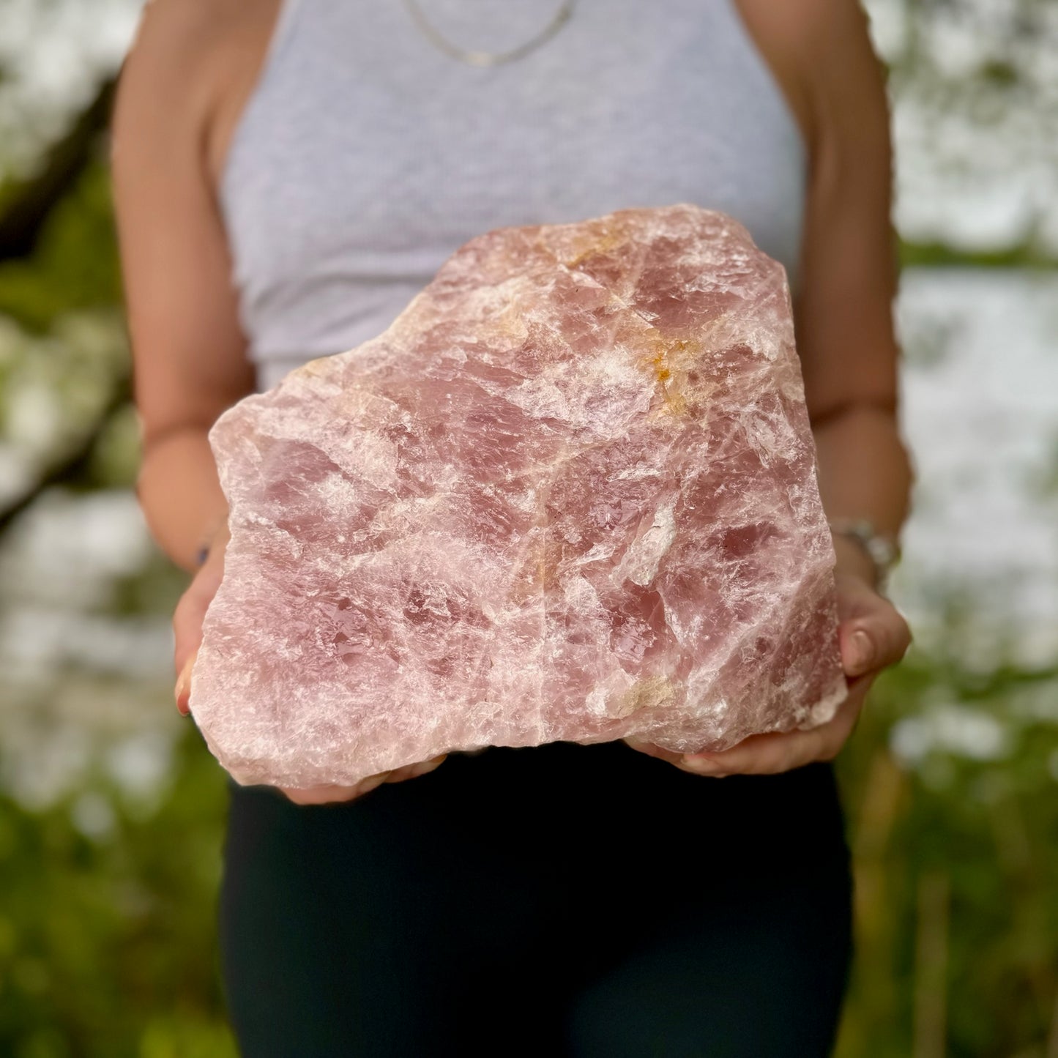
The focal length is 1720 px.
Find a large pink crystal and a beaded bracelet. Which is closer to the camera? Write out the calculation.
Large pink crystal: at (529, 516), depth ≈ 72.4 cm
Beaded bracelet: at (870, 545), depth ≈ 87.6 cm
Depths: 72.4 < 87.6
Closer: large pink crystal
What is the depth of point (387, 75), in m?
0.85
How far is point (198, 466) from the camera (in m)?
0.89
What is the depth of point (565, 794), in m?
0.79
